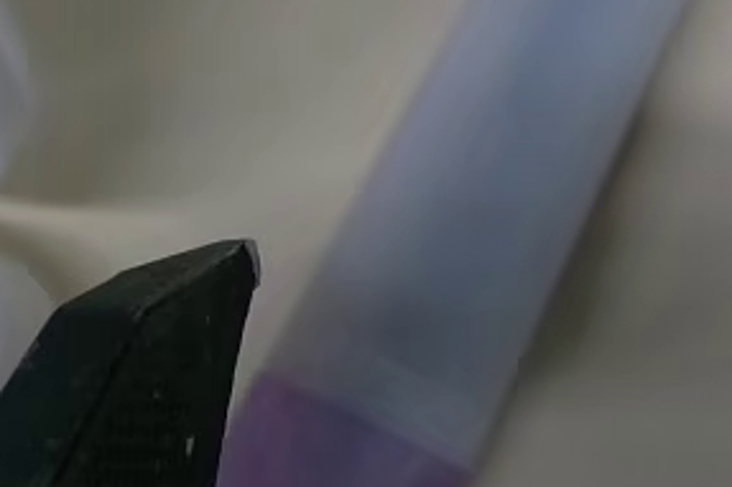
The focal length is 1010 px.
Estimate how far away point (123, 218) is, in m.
0.135
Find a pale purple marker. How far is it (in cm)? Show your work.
Pixel: (468, 307)
Opposite edges: (320, 263), (518, 362)
Size in pixels = √((518 - 320)² + (362 - 263)²) = 221 px
Physical size ≈ 2.8 cm
Depth = focal length · physical size / size in pixels = 1010 · 2.8 / 221 = 12.8 cm
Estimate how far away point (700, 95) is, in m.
0.142
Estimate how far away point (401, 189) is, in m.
0.131
